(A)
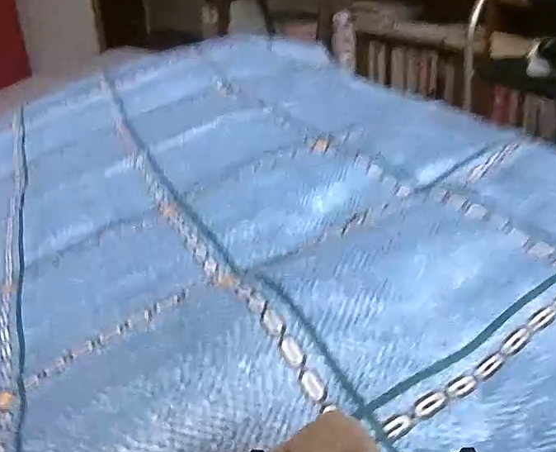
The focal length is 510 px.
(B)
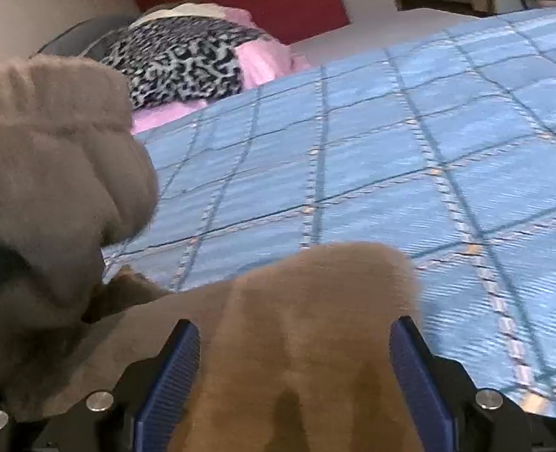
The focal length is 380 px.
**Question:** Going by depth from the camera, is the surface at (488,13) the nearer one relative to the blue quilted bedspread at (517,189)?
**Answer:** no

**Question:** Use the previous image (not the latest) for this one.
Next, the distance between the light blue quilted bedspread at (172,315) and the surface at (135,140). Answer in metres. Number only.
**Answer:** 0.324

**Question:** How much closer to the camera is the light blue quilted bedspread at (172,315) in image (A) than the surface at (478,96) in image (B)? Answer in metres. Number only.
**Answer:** 0.189

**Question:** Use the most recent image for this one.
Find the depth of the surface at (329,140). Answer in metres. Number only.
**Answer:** 0.490

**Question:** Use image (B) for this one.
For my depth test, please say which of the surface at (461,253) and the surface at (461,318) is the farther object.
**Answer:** surface at (461,253)

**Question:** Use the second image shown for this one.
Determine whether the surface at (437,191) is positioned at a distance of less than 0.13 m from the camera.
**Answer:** no

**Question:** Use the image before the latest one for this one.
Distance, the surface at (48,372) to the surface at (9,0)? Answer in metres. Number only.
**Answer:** 3.472

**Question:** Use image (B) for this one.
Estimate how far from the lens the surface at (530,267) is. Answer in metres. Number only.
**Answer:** 0.198

